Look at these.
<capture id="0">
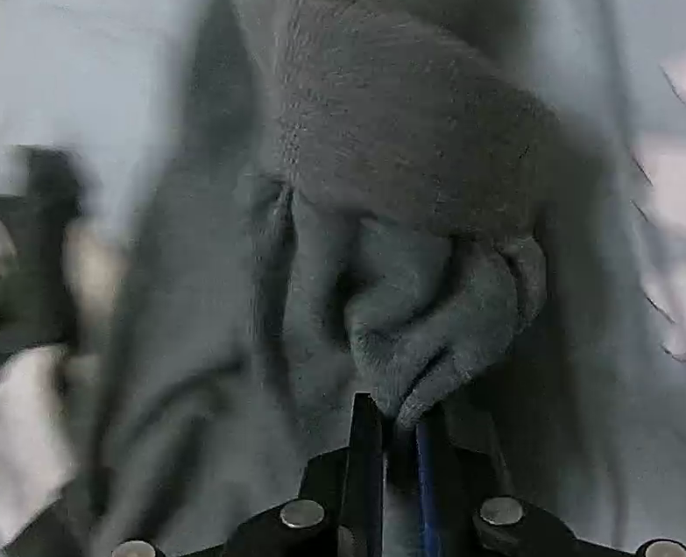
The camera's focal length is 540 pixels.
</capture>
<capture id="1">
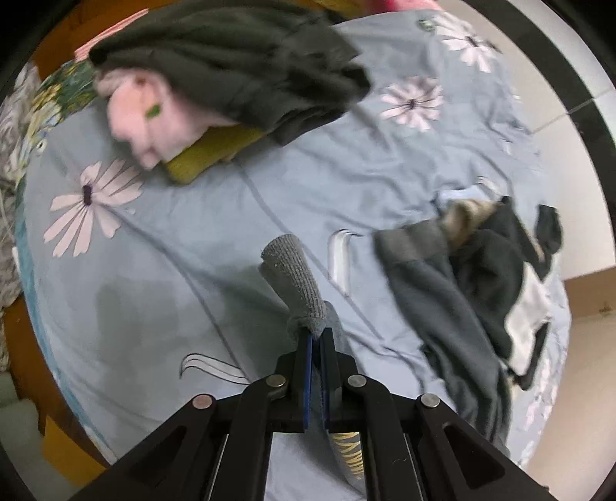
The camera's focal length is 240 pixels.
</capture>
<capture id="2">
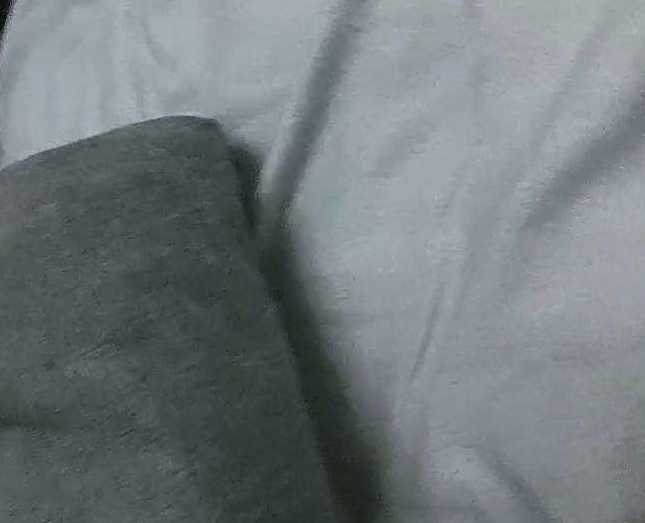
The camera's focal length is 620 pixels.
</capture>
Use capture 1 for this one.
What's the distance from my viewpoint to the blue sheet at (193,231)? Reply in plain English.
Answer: By my estimate, the blue sheet at (193,231) is 0.224 m from the camera.
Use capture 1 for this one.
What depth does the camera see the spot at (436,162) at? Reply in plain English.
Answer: The camera sees the spot at (436,162) at a depth of 0.333 m.
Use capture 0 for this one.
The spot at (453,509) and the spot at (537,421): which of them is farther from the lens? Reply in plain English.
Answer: Depth comparison of the spot at (453,509) and the spot at (537,421): the farther is the spot at (537,421).
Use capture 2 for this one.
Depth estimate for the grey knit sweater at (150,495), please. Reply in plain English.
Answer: The picture puts the grey knit sweater at (150,495) at a depth of 0.089 m.
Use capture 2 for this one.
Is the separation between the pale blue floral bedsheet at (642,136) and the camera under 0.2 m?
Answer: Yep.
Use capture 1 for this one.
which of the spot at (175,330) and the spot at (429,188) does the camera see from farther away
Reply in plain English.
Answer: Of the spot at (175,330) and the spot at (429,188), the more remote from the camera is the spot at (429,188).
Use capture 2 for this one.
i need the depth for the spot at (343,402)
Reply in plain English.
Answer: Looking through the camera, the spot at (343,402) is about 0.127 m away.
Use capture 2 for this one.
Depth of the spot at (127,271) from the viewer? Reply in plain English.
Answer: Relative to the camera, the spot at (127,271) sits at a depth of 0.108 m.
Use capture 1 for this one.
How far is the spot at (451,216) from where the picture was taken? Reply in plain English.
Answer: Looking through the camera, the spot at (451,216) is about 0.330 m away.
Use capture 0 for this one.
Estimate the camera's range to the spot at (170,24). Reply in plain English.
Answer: The range from the camera to the spot at (170,24) is 0.243 m.
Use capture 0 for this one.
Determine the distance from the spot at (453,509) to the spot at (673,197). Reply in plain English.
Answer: Measured in 3D, the distance from the spot at (453,509) to the spot at (673,197) is 0.105 m.
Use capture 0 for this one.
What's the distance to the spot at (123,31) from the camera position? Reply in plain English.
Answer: From where the picture was taken, the spot at (123,31) is about 0.273 m away.
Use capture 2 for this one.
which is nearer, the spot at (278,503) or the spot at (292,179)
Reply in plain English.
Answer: Checking the spot at (278,503) against the spot at (292,179), the one with less depth is the spot at (278,503).
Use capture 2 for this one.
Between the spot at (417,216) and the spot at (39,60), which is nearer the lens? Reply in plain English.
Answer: Comparing how far the spot at (39,60) and the spot at (417,216) are from the camera, the nearer is the spot at (417,216).
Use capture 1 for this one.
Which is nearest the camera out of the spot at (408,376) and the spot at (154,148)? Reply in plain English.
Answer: Measured from the camera, the closer of the spot at (408,376) and the spot at (154,148) is the spot at (154,148).
